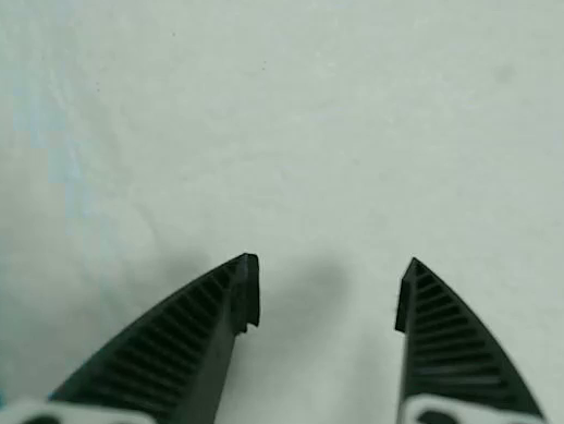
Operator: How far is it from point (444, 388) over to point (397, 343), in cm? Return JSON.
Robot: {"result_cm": 6.3}
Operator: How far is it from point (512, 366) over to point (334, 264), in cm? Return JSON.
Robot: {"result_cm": 6.7}
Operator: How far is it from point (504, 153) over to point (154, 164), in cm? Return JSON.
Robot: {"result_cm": 11.0}
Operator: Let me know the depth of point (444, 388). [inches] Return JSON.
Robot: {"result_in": 3.3}
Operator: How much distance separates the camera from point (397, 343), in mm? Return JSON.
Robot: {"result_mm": 145}
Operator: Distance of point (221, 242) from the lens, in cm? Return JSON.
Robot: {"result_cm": 14.9}
